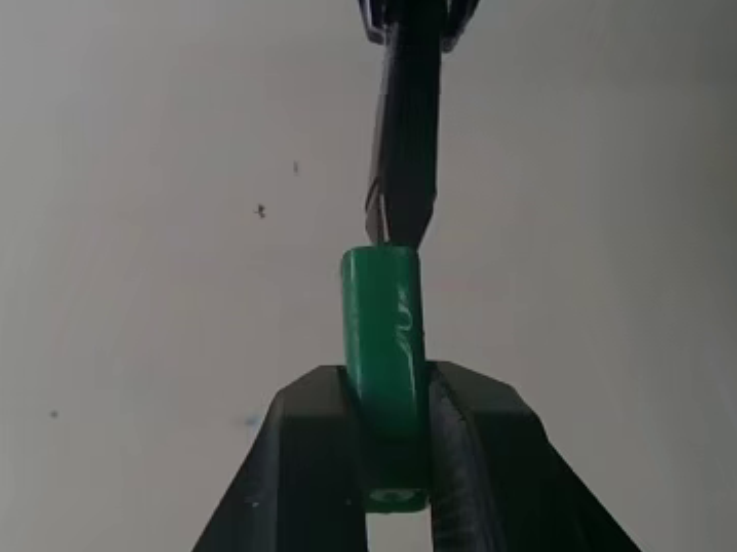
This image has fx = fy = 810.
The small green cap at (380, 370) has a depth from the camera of 0.10 m.
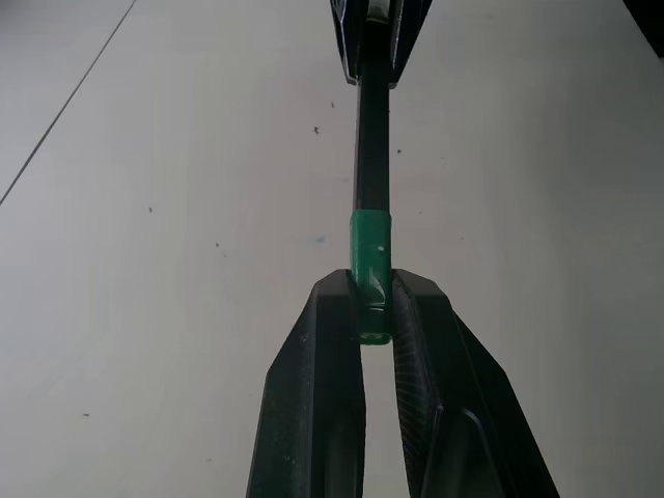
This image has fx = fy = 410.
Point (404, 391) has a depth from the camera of 0.08 m.
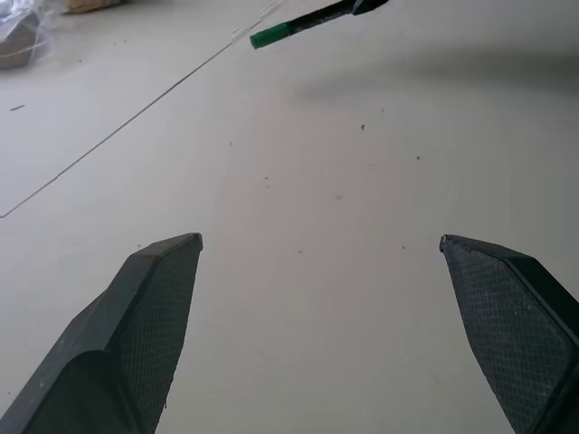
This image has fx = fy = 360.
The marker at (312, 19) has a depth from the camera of 0.27 m.
